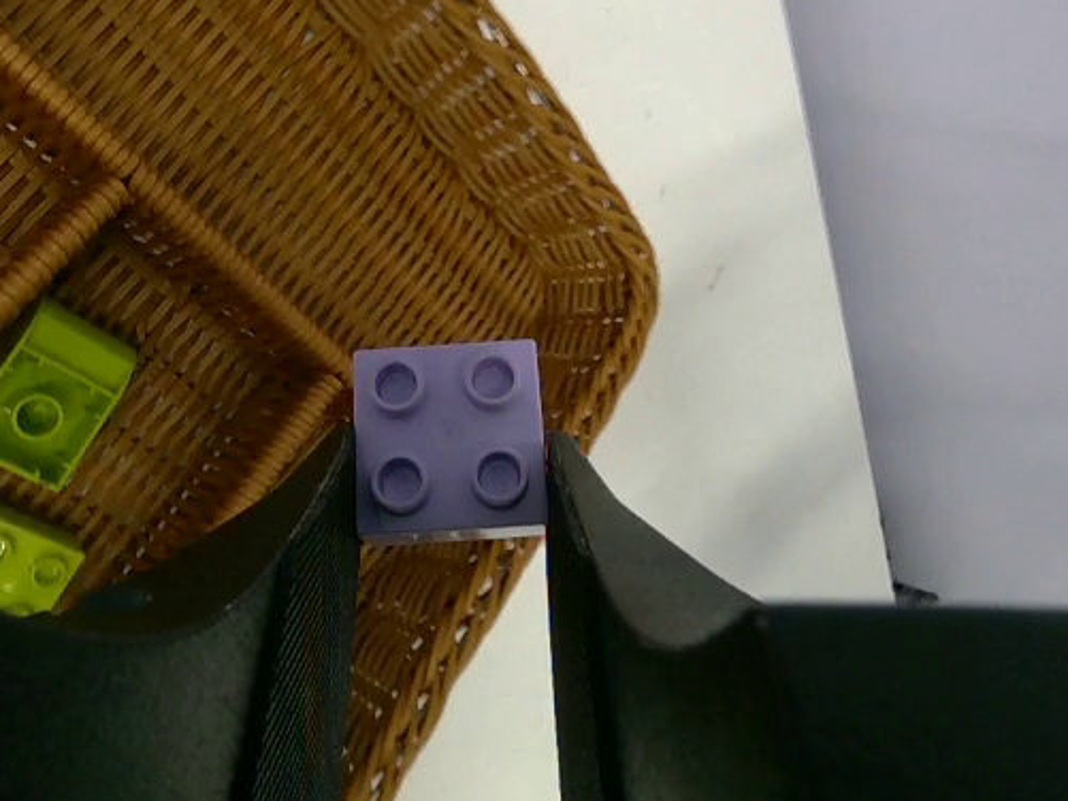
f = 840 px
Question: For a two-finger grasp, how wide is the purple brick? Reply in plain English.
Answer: Around 1.1 inches, I'd say.

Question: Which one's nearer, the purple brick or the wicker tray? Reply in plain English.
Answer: The purple brick.

